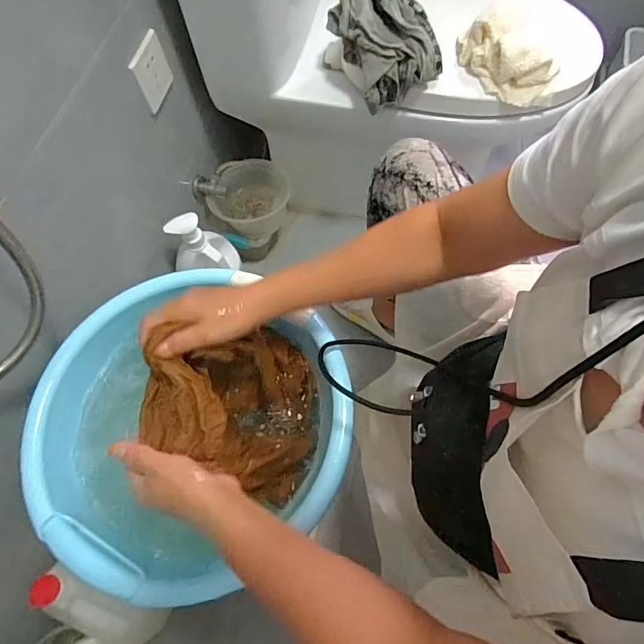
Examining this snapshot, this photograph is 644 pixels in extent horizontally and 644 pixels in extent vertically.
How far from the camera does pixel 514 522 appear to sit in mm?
280

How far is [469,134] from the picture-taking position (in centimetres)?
77.8

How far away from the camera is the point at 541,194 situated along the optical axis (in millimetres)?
283

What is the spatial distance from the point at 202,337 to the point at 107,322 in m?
0.17

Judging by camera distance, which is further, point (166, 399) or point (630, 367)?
point (166, 399)

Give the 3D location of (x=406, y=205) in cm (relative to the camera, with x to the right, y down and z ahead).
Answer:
(11.2, -15.5, 57.1)

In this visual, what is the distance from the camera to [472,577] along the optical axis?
45.4cm

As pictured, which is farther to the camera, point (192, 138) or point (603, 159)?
point (192, 138)

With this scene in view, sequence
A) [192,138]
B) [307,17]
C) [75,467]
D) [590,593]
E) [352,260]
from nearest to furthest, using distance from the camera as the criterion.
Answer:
[590,593] → [352,260] → [75,467] → [192,138] → [307,17]

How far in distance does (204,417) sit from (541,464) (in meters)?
0.30

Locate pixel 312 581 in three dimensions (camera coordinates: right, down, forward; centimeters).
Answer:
(-0.6, 19.7, 35.5)

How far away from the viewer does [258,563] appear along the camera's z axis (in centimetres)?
36.7

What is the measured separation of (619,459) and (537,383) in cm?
9.0

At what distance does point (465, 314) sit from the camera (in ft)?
1.79

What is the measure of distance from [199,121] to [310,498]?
71.0 cm

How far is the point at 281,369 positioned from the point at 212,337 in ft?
0.46

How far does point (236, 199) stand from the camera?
96.5cm

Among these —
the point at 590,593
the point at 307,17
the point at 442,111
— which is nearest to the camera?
the point at 590,593

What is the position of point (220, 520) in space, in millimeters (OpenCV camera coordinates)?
(-84, 164, 389)

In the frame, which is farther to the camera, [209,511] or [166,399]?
[166,399]

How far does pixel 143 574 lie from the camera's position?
1.496 ft

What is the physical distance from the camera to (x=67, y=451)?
53.9 cm

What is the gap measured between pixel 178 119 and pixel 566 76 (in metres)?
0.70
